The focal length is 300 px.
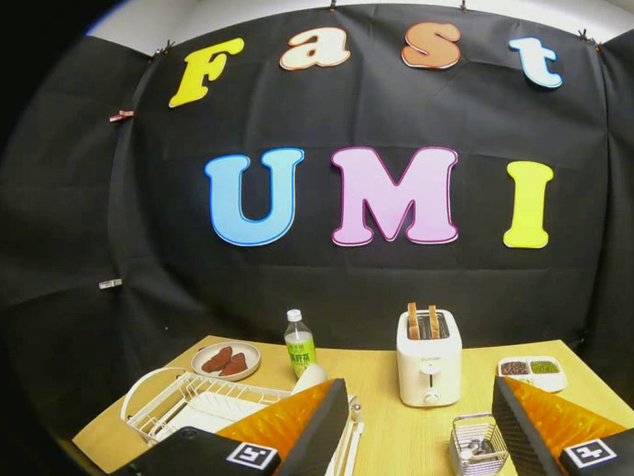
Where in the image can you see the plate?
(310, 375)

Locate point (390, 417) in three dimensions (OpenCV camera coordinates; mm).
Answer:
(109, 394, 467)

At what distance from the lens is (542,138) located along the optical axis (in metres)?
0.711

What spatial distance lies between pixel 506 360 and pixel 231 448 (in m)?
0.728

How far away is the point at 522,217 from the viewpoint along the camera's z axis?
0.740m

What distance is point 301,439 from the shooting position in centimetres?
8.5

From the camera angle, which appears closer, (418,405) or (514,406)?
(514,406)

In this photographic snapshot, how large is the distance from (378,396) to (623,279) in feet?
2.970

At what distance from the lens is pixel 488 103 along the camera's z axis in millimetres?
746

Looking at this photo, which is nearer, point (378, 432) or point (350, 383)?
point (378, 432)

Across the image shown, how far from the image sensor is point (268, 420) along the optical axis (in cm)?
10.1

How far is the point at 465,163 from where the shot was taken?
764 mm

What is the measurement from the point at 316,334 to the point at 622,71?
64.06 inches

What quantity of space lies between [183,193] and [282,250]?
0.420 metres

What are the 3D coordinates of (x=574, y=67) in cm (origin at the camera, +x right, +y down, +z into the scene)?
(88.5, -83.9, 65.7)

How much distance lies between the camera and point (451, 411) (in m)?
0.447

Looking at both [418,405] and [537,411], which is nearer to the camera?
[537,411]

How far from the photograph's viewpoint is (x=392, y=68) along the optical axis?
79.9cm
